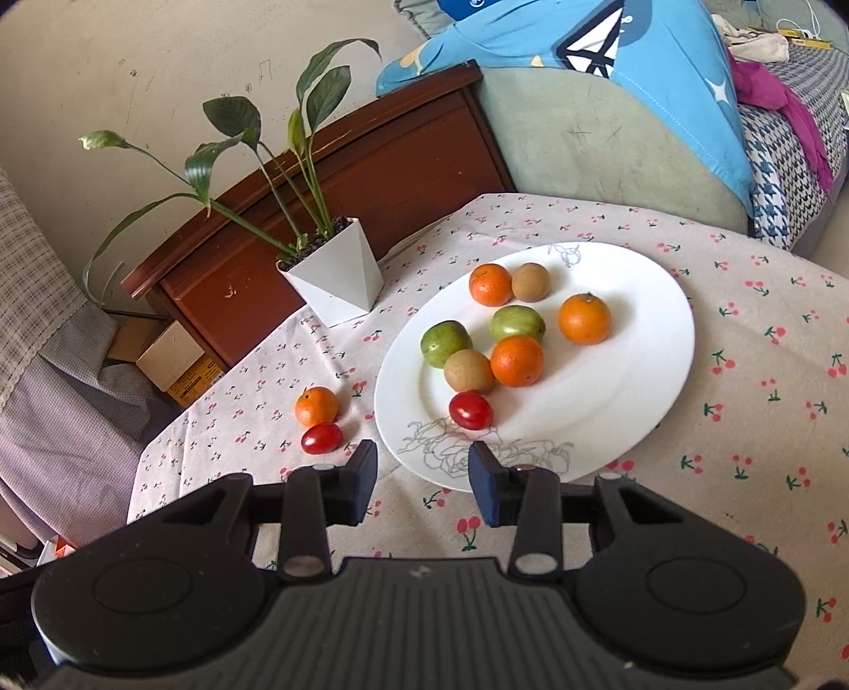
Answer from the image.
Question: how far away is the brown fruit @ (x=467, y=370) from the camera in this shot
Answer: ~21.9cm

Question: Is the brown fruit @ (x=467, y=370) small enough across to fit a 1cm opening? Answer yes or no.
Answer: no

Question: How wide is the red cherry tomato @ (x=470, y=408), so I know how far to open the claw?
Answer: ~2.4cm

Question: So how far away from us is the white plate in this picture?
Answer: ~18.6cm

